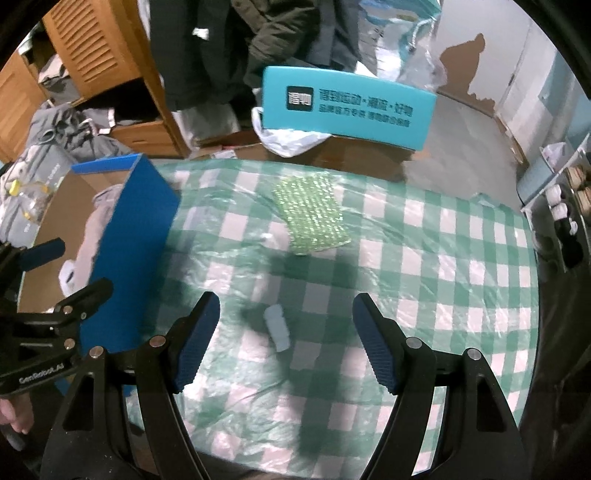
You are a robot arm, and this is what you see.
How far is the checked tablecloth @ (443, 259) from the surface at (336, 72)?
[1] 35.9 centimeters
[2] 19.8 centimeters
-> [1] 35.9 centimeters
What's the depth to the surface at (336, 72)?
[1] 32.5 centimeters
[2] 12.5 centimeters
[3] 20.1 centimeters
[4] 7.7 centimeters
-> [1] 32.5 centimeters
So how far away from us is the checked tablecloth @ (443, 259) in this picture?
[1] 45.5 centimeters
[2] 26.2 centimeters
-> [2] 26.2 centimeters
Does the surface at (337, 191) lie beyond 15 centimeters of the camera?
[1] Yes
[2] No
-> [1] Yes
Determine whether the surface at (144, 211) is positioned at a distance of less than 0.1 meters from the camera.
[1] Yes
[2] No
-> [2] No
